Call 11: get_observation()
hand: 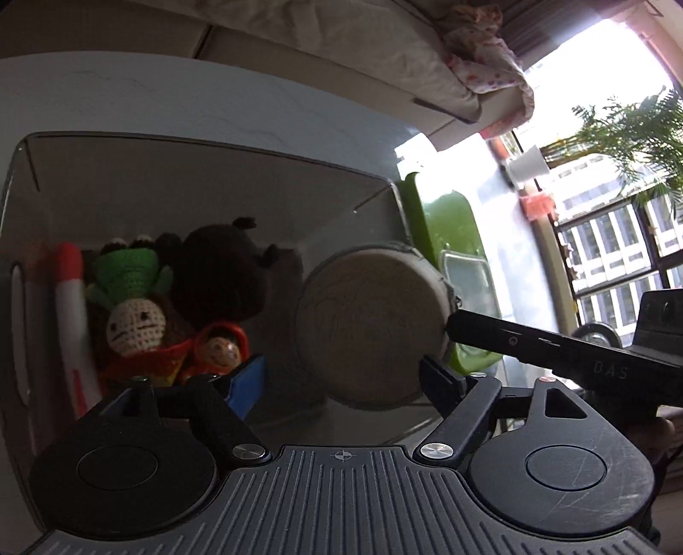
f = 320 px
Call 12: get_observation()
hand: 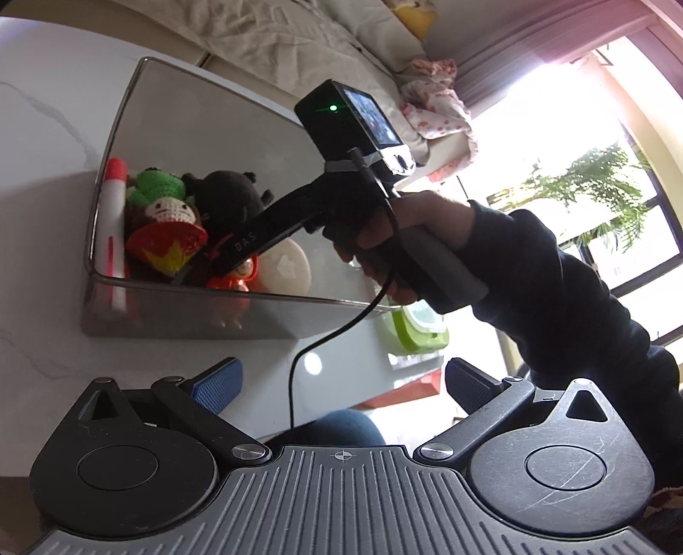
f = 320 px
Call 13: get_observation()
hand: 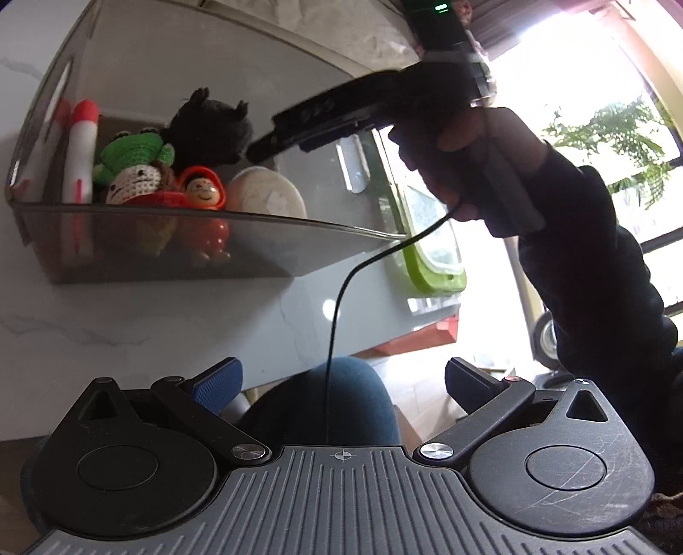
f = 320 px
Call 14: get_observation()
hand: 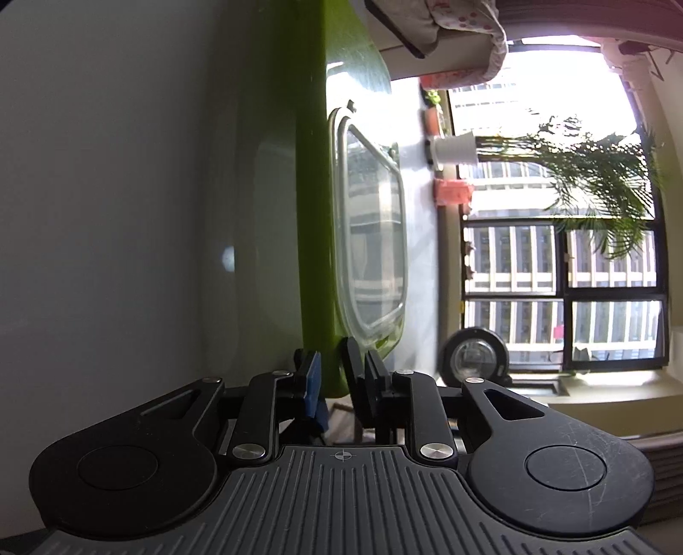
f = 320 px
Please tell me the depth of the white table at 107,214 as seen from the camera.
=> Approx. 3.7 inches.
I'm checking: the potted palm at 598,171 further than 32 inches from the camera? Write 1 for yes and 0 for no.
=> 1
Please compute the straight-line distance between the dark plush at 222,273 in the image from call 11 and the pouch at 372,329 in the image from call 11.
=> Approx. 4.9 inches.
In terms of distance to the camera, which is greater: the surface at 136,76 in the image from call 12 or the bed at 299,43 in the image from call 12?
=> The bed at 299,43 in the image from call 12.
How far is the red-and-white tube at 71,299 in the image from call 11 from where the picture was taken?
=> Approx. 6.9 inches.
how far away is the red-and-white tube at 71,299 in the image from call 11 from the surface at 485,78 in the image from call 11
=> Approx. 55.3 inches.
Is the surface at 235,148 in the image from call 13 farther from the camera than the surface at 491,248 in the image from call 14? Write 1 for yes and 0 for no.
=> 0
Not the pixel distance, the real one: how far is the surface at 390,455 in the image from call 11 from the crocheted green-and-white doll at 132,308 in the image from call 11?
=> Approx. 7.9 inches.
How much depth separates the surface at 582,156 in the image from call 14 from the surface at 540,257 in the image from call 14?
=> Approx. 27.3 inches.
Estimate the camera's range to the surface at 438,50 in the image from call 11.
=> Approx. 39.0 inches.
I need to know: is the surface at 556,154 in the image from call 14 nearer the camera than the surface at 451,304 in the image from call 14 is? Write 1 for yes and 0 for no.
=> 1
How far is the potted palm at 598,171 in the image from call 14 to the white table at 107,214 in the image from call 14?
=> Approx. 102.8 inches.
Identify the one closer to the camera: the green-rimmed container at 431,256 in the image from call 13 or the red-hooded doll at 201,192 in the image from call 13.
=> The red-hooded doll.
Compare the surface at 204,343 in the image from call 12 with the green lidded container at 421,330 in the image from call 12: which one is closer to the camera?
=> The surface at 204,343 in the image from call 12.
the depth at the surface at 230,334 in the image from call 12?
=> Approx. 11.6 inches.
